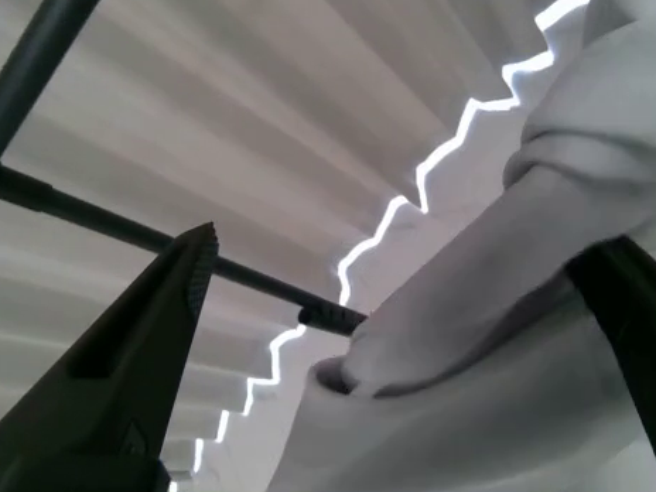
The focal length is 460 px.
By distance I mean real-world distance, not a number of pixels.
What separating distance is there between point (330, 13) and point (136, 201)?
2.014ft

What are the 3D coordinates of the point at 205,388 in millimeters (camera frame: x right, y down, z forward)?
(-397, 464, 1521)

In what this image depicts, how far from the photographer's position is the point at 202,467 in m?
1.674

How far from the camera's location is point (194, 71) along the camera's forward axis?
970 mm

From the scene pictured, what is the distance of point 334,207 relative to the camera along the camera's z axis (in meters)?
1.388

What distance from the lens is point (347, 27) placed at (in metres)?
1.105

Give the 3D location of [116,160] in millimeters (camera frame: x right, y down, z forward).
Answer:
(-436, -177, 977)

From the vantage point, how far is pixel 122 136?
960 mm

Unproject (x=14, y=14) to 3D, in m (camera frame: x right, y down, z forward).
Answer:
(-0.468, -0.347, 0.712)

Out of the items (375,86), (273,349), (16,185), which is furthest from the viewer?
(273,349)

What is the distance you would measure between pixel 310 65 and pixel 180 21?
0.318 metres

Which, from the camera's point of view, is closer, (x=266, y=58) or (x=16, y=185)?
(x=16, y=185)

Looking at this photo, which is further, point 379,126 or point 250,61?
point 379,126

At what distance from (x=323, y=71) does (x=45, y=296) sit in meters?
0.821

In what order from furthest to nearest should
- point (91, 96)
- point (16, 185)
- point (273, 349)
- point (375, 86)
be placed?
point (273, 349) → point (375, 86) → point (91, 96) → point (16, 185)

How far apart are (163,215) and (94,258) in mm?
175

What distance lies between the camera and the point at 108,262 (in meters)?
1.081

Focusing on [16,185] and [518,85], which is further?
[518,85]

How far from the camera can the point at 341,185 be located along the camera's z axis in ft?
4.450

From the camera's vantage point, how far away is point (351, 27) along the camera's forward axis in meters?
1.112

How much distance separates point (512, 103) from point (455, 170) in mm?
264

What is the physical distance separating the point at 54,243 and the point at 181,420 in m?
0.810

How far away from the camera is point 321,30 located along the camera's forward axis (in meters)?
1.077
